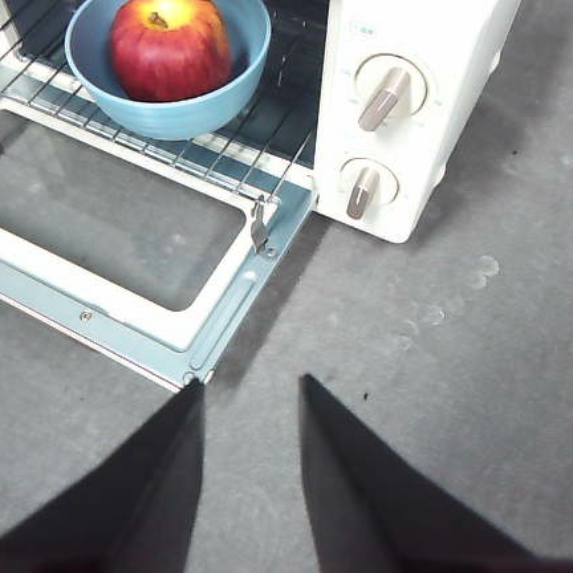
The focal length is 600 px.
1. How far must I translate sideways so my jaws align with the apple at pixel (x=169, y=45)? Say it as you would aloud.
Left: five centimetres.
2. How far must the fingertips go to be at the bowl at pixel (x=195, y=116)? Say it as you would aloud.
Twenty-four centimetres.
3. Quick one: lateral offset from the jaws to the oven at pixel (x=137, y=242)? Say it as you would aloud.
Left: eight centimetres.
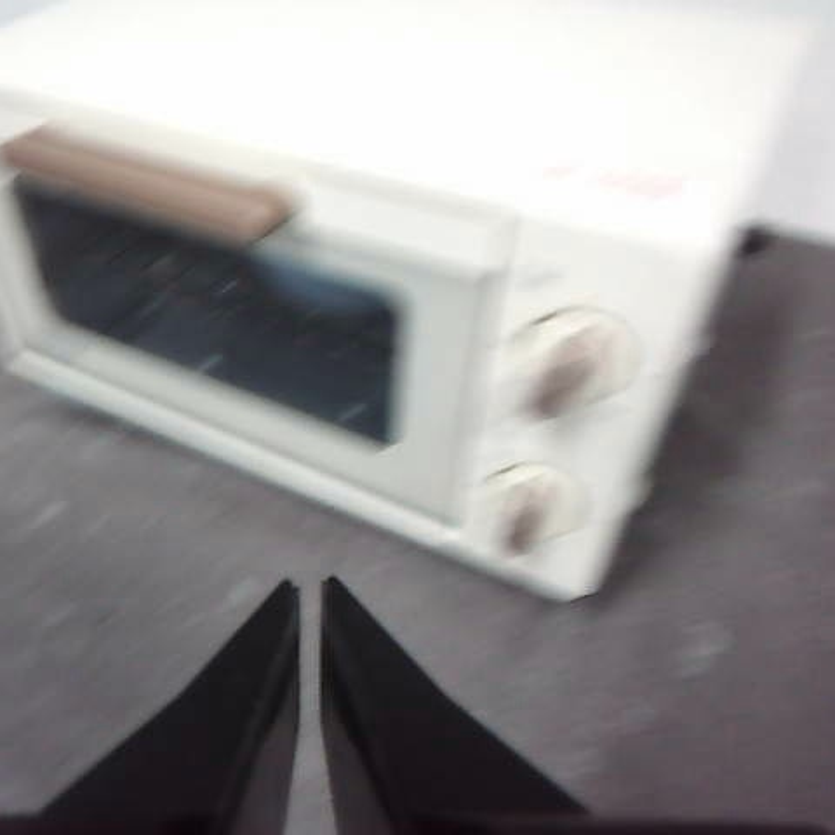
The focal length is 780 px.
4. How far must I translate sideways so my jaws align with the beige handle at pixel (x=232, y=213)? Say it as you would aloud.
Left: three centimetres.
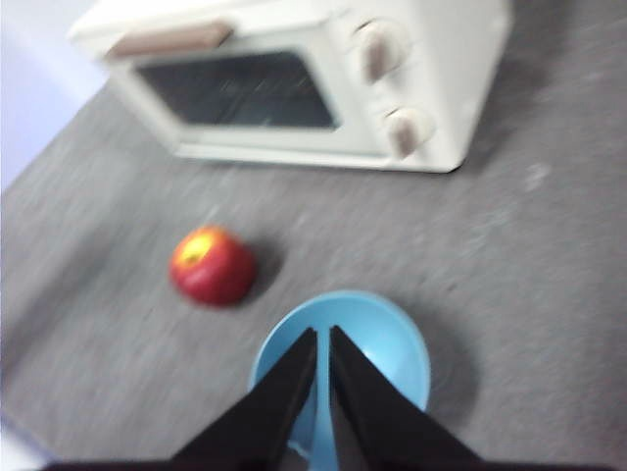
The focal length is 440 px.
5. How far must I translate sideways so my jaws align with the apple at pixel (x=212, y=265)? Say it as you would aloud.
Left: nine centimetres.
